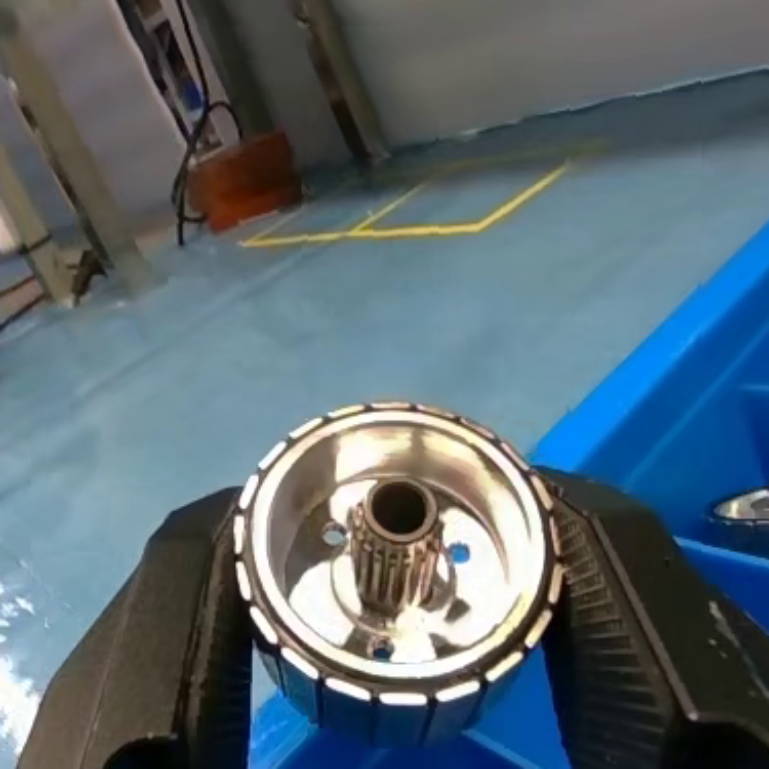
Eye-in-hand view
Should a rope on the blue tray at (761, 368) be pulled rightwards to centre it in the frame? No.
Say the blue tray at (761, 368) is blown leftward. Does it drift toward the middle or the edge of the image? The middle.
